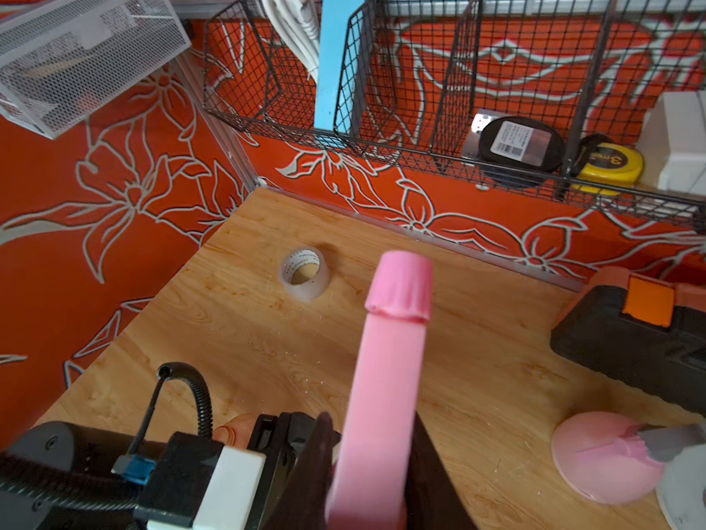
[request] does the surface at (x=201, y=100) exceed 1600 millimetres in distance from the camera
Return JSON.
[reply] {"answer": false}
[request] I want to know how far the grey-topped nozzle located at (x=677, y=436) is from the camera. (Unit: millimetres) Return JSON.
[reply] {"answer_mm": 220}
[request] What depth would a depth sensor at the camera report for the all-pink nozzle located at (x=390, y=367), in millimetres? Return JSON.
[reply] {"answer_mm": 71}
[request] How far is the grey-topped nozzle located at (x=677, y=436) from the all-pink nozzle located at (x=390, y=367), in millimetres? Return JSON.
[reply] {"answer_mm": 304}
[request] For the surface at (x=597, y=126) and the surface at (x=505, y=266), whose distance to the camera is larger? Return JSON.
[reply] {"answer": "surface at (x=505, y=266)"}
